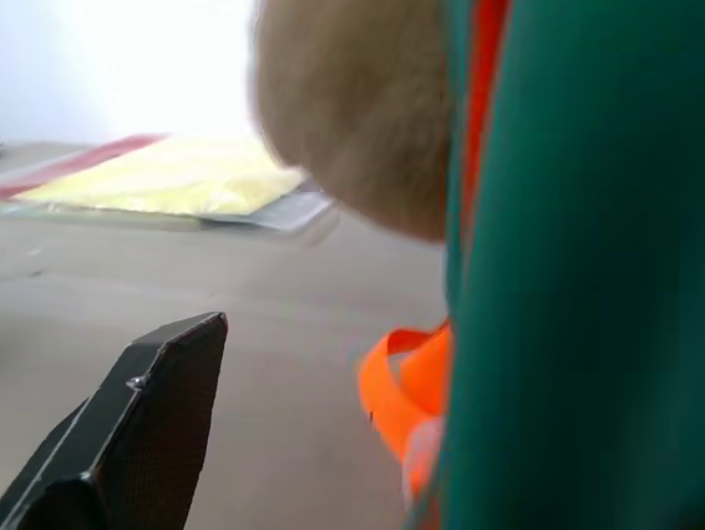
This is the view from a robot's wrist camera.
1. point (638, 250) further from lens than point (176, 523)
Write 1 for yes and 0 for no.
0
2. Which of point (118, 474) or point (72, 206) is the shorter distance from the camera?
Point (118, 474)
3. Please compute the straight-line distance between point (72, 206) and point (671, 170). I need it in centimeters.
Approximately 51.1cm
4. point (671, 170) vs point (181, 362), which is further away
Point (181, 362)
